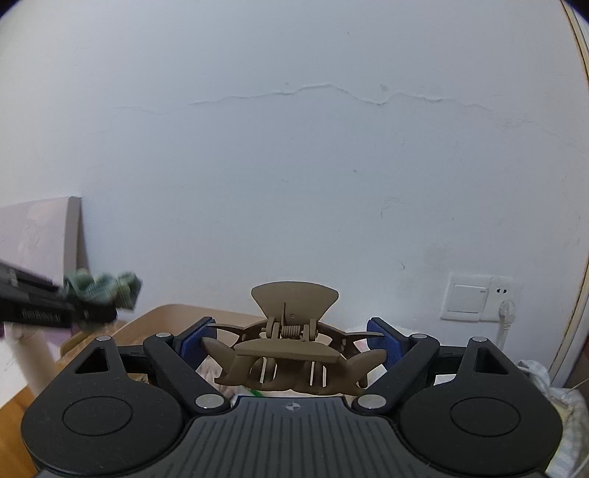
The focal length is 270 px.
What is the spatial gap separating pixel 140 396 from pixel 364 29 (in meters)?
0.515

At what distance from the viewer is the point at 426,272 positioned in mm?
426

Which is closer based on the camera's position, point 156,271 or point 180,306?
point 180,306

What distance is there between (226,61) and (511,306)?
2.260 ft

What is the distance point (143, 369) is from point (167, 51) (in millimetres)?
579

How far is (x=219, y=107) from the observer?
0.406 m

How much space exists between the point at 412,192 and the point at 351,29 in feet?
0.973

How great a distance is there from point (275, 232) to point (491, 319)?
446 millimetres

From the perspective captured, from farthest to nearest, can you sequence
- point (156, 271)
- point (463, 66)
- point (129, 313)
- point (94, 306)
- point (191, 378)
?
1. point (129, 313)
2. point (156, 271)
3. point (463, 66)
4. point (94, 306)
5. point (191, 378)

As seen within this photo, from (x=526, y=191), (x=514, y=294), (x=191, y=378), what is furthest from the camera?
(x=514, y=294)

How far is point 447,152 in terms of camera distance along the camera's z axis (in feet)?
1.201

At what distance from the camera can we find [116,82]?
0.412 m

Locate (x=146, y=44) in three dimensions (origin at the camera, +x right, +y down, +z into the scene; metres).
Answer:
(-0.321, -0.452, 0.381)

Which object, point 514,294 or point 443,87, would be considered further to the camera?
point 514,294

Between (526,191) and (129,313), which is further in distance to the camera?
(129,313)

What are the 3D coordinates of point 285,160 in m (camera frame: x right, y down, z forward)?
(-0.018, -0.152, 0.416)

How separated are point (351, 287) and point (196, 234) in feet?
0.965

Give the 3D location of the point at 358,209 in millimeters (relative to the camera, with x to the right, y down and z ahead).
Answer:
(96, -75, 419)

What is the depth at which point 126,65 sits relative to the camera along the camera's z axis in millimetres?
398

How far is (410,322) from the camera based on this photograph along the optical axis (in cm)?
45.6

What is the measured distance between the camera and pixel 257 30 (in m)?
0.352

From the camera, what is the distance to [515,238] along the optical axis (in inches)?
14.87

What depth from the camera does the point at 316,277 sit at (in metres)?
0.461
